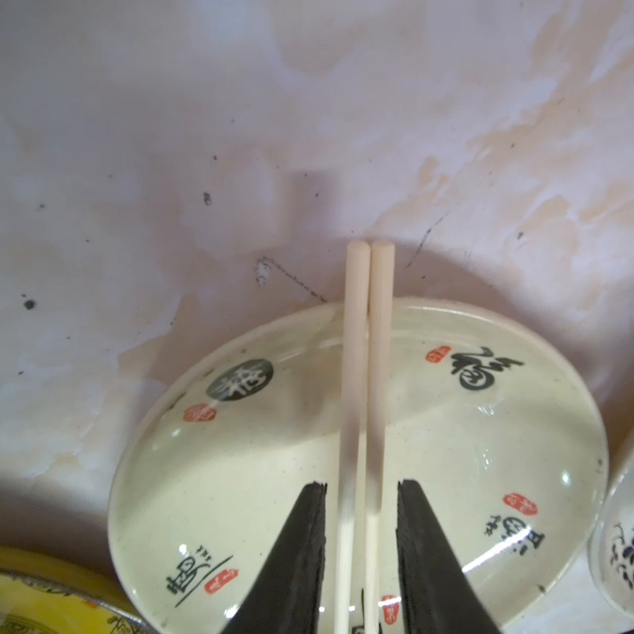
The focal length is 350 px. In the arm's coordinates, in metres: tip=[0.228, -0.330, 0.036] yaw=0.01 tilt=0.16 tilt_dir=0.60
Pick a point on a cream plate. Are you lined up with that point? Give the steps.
Cream plate: at (496, 428)
Where the gripper would land: (357, 504)
Gap right in the image ≈ 0.050 m
Gap up in the image ≈ 0.001 m
Image right, in the arm's axes = (cos(yaw), sin(yaw)) = (cos(0.01), sin(0.01)) = (1.000, 0.010)
Image up, in the arm's axes = (-sin(yaw), cos(yaw)) = (-0.010, 1.000)
Move = gap right × image right + gap up × image up = 0.050 × (1.000, 0.010) + 0.001 × (-0.010, 1.000) = (0.050, 0.002) m
Goal = tip + move = (0.228, -0.330) + (0.050, 0.002) = (0.278, -0.328) m
Distance to move = √(0.050² + 0.002²) = 0.050 m
Lined up (within 0.02 m)? 0.050 ≥ 0.02, so no
